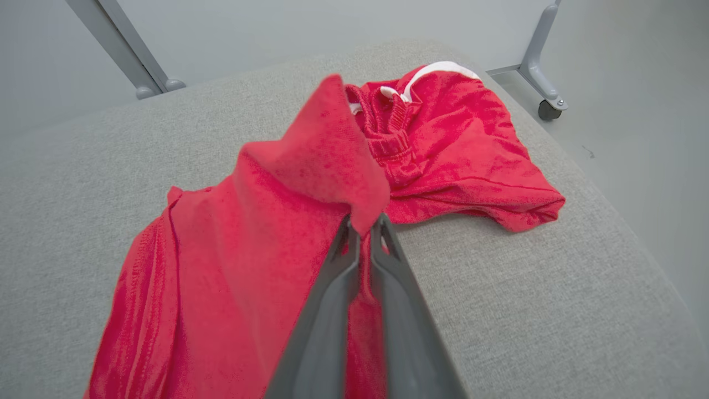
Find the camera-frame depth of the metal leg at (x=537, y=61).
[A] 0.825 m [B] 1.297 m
A
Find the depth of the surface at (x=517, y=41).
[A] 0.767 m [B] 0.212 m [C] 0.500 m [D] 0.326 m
A
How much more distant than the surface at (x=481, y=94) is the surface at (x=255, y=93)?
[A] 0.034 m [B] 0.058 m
B
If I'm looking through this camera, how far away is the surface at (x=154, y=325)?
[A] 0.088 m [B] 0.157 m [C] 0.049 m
B
